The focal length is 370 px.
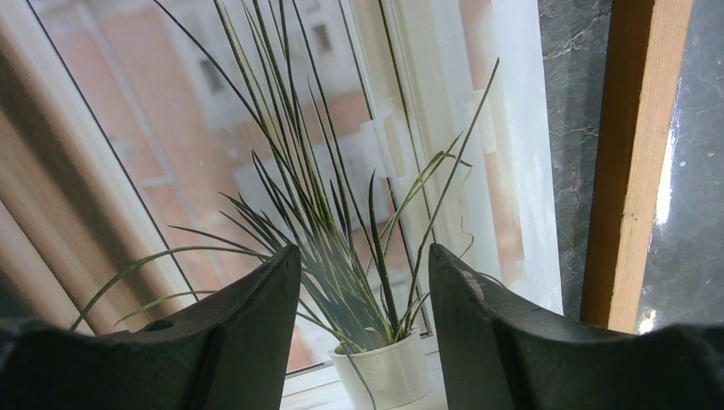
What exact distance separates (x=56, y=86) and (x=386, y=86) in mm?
121

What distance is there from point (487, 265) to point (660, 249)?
0.094 m

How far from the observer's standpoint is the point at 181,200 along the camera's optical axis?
6.02 inches

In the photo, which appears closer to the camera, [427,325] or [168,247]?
[168,247]

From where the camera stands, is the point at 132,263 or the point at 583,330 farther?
the point at 132,263

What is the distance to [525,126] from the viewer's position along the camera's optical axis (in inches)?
6.16

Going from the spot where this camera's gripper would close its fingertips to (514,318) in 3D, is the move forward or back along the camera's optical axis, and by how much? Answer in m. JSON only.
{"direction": "back", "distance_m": 0.073}

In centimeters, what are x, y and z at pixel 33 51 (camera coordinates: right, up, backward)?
(-11.7, 5.4, -12.8)

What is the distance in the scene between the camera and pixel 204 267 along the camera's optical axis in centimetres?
16.5

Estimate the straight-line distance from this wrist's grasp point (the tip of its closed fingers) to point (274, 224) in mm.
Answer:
42

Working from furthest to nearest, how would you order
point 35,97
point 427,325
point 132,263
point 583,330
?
point 427,325 > point 132,263 > point 35,97 > point 583,330

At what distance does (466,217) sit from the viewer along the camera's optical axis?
6.69 inches

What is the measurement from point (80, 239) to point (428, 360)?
175 mm

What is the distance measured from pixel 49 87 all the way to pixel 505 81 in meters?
0.172

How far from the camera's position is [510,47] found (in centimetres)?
14.4

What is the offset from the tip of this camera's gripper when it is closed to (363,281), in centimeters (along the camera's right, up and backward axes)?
(0.0, -1.7, -2.7)

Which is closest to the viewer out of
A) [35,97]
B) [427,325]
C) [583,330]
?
[583,330]

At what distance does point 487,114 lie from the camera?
0.503 feet

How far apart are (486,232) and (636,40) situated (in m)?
0.094

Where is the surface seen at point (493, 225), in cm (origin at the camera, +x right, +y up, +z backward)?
(5.9, -0.9, -17.3)

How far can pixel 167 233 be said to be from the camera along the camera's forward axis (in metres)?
0.158

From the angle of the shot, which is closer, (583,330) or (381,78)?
(583,330)

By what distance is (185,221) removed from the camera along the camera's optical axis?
0.513ft

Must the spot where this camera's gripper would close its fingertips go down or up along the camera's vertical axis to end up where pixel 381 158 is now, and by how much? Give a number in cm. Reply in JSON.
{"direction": "up", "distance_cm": 3.9}

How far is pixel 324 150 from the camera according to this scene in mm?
152

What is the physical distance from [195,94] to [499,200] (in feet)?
0.442

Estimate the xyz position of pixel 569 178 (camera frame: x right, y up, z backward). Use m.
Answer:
(0.093, 0.013, -0.169)
